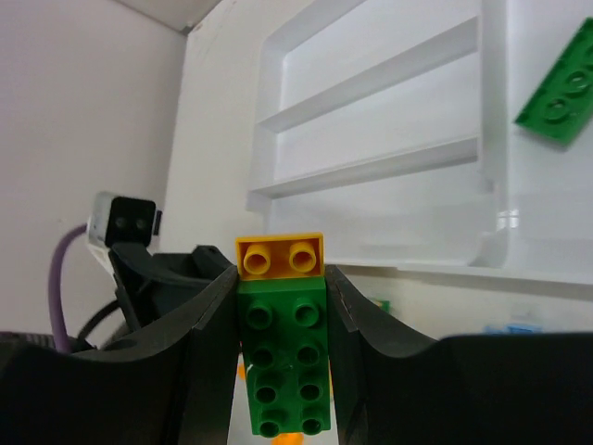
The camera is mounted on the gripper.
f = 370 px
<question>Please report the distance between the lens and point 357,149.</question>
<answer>13.2 inches.</answer>
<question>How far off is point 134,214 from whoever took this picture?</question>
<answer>11.6 inches.</answer>
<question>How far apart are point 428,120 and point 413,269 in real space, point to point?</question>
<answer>4.5 inches.</answer>
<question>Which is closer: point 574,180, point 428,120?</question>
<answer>Point 574,180.</answer>
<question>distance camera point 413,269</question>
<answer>10.1 inches.</answer>
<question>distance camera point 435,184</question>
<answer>10.5 inches.</answer>
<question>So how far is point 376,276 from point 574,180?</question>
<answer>6.0 inches.</answer>
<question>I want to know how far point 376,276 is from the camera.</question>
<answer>12.0 inches.</answer>
